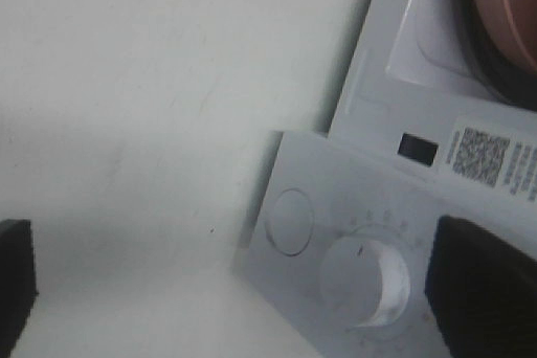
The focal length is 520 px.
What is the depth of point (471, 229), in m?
0.110
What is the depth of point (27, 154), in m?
0.252
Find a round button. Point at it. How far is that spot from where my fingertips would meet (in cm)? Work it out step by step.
Where the fingertips would meet: pixel (233, 257), depth ≈ 12.0 cm
Round button: pixel (289, 225), depth ≈ 29.6 cm
Ahead = object depth - fingertip depth = 29.6 - 12.0 = 17.6 cm
Right of the fingertips ≈ 3.2 cm
Down from the fingertips ≈ 2.8 cm
Total distance = √(ahead² + right² + down²) = √(17.6² + 3.2² + 2.8²) = 18.1 cm
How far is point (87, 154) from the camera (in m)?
0.267
